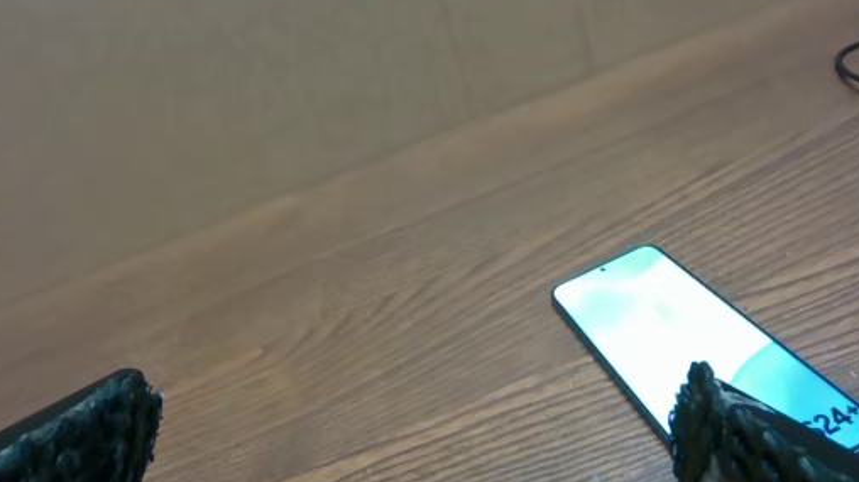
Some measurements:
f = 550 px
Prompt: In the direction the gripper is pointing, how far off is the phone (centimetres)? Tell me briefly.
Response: Close to 17.0 centimetres.

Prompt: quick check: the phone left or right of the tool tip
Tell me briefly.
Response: My answer: right.

